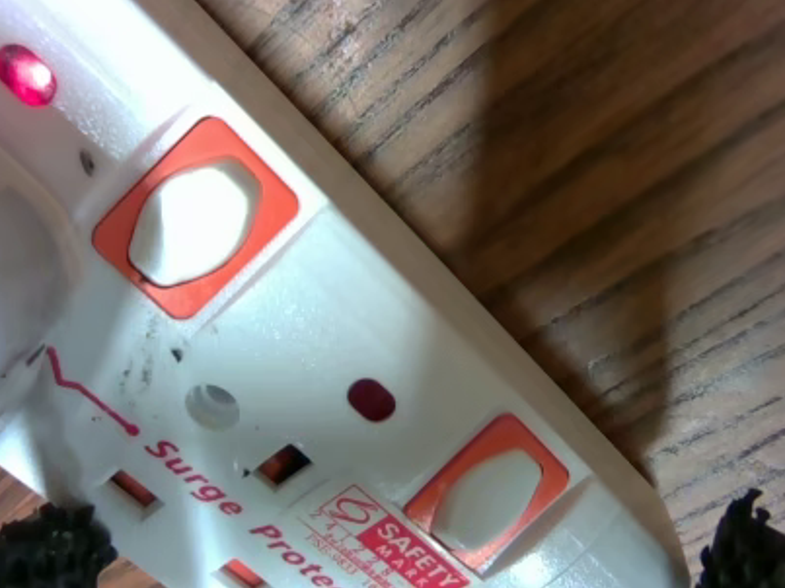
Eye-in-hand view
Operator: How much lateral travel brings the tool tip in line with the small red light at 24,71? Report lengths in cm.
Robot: The lateral shift required before the jaws line up with the small red light at 24,71 is 4.1 cm to the left.
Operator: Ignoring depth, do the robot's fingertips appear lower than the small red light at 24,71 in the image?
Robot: Yes.
